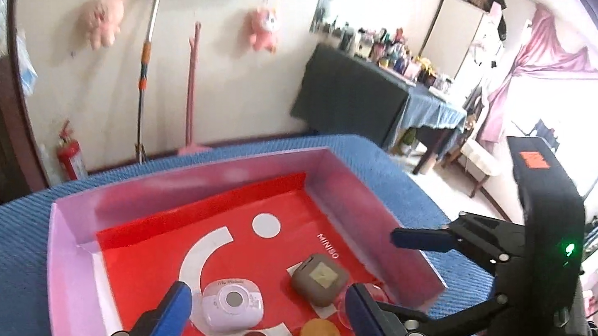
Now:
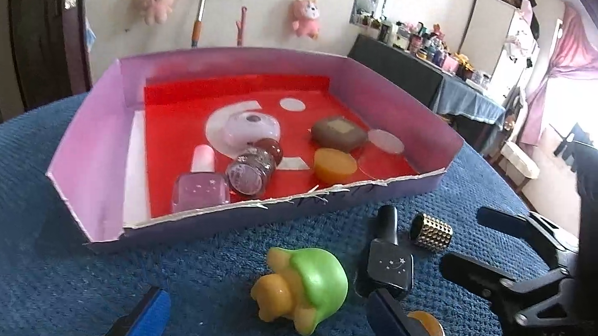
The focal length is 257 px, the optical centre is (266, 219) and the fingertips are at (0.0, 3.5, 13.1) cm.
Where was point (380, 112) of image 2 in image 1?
[360, 226]
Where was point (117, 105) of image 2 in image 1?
[73, 263]
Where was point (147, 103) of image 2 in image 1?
[104, 247]
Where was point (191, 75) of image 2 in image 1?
[147, 206]
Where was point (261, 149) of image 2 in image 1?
out of view
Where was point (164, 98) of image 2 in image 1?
[123, 239]
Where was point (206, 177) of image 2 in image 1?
out of view
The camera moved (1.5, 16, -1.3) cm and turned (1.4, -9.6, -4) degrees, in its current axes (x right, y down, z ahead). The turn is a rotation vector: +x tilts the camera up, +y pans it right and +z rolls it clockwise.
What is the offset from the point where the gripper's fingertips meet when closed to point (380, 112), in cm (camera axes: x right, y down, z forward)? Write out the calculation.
In image 1: (360, 226)
Lens distortion: too large to triangulate
Estimated depth ~ 28.0 cm
Right of the camera ~ 14.3 cm
Down from the camera ~ -13.5 cm
From the fingertips = (right, down, depth) - fingertips = (14.3, -13.5, 28.0) - (0.0, 3.5, 13.1) = (14.3, -17.0, 14.9) cm
Would closing now pinch that exact spot? no
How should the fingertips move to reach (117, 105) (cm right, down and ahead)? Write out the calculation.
In image 1: (73, 263)
Lens distortion: too large to triangulate
Estimated depth ~ 22.2 cm
Right of the camera ~ -16.1 cm
Down from the camera ~ -12.3 cm
From the fingertips = (right, down, depth) - fingertips = (-16.1, -12.3, 22.2) - (0.0, 3.5, 13.1) = (-16.1, -15.8, 9.1) cm
Would closing now pinch that exact spot? no
